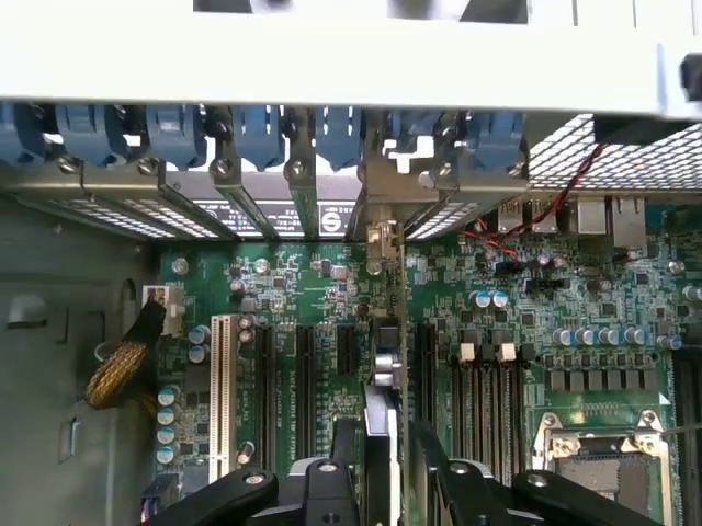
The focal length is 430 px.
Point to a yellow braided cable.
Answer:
[119,372]

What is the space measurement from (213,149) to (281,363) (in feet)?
0.439

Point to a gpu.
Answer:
(381, 378)

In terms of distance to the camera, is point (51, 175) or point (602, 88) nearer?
point (602, 88)

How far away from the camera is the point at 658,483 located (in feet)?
0.752

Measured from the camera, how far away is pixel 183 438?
0.213m

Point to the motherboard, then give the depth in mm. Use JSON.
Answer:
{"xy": [286, 275], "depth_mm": 226}

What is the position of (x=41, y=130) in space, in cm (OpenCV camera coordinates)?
(-7.8, -3.4, 10.7)

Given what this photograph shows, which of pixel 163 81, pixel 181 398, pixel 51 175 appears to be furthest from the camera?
pixel 181 398

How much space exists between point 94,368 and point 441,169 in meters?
0.155

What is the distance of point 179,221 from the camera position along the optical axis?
6.68 inches

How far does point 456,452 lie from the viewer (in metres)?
0.221

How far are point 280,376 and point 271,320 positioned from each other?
0.095 feet

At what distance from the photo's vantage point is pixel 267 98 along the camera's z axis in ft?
0.249

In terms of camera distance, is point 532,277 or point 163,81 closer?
point 163,81

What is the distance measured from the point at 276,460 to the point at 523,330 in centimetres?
14.6

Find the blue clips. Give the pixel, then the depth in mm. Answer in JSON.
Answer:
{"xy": [258, 132], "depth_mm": 103}

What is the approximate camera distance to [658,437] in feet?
0.746

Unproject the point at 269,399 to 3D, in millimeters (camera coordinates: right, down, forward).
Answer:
(-41, 67, 219)

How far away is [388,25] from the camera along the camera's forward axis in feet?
0.255

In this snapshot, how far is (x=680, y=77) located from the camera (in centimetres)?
8.3
